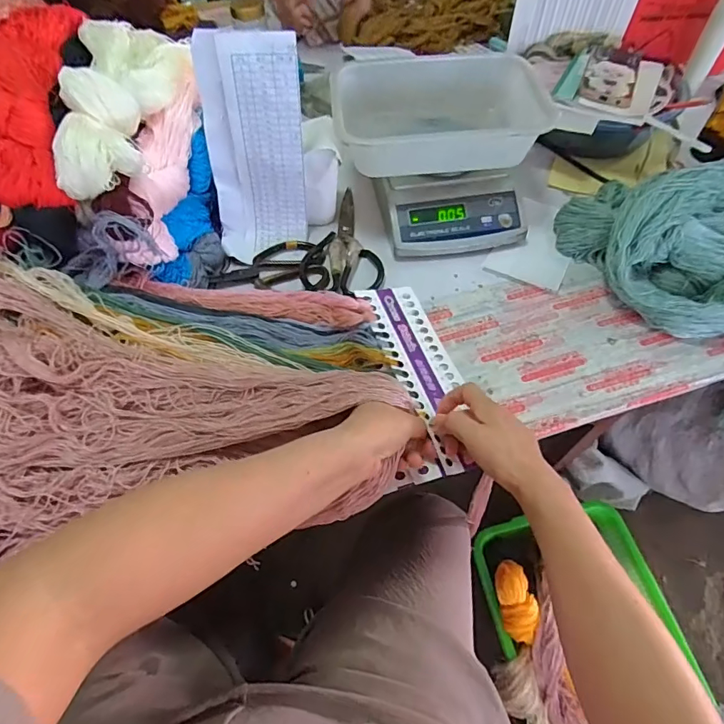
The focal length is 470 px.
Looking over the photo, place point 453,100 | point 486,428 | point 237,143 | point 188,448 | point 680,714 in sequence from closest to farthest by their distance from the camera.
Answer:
point 680,714
point 486,428
point 188,448
point 237,143
point 453,100

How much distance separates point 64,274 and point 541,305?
22.63 inches

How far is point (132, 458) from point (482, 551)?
0.704 m

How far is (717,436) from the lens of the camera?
0.823m

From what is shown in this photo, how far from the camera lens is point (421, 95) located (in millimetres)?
693

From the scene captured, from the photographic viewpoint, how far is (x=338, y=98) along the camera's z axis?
0.615m

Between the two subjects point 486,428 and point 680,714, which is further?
point 486,428

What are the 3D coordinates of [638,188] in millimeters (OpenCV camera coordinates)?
(339, -213, 573)

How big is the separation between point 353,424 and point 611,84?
659mm

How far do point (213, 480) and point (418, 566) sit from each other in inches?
14.88

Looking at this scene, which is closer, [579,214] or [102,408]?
[102,408]

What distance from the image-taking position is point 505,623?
0.824 meters

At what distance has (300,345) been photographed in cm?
54.0

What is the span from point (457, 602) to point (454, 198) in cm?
54.6

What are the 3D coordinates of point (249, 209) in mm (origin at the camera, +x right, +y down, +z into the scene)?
(-156, -211, 647)

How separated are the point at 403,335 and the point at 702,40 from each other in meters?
0.760

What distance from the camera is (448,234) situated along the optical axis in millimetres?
639

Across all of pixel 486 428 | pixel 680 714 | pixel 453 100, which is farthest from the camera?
pixel 453 100

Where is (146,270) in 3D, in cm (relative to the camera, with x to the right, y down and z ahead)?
(-26.4, -11.3, 57.3)

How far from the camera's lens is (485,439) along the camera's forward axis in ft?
1.340

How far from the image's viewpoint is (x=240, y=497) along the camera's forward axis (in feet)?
1.077

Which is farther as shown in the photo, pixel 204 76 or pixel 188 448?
pixel 204 76

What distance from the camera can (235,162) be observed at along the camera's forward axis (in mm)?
605
